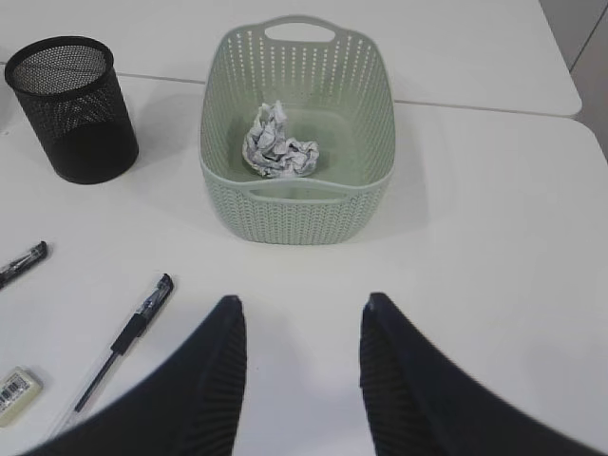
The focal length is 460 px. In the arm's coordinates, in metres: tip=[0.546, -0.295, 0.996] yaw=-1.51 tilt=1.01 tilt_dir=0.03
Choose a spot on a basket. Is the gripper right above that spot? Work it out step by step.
Basket: at (295, 204)
Spot straight below the gripper: (281, 436)
Error right in the picture ≈ 0.007 m
Error up in the picture ≈ 0.143 m
Picture right, in the arm's axes = (cos(yaw), sin(yaw)) = (cos(-1.51), sin(-1.51)) = (0.061, -0.998)
Picture up, in the arm's axes = (-sin(yaw), cos(yaw)) = (0.998, 0.061)
Move = error right × picture right + error up × picture up = 0.007 × (0.061, -0.998) + 0.143 × (0.998, 0.061) = (0.143, 0.002) m
Goal = tip + move = (0.546, -0.295) + (0.143, 0.002) = (0.689, -0.293) m
Length of the move = √(0.143² + 0.002²) = 0.143 m
Lined up (within 0.02 m)? 0.143 ≥ 0.02, so no
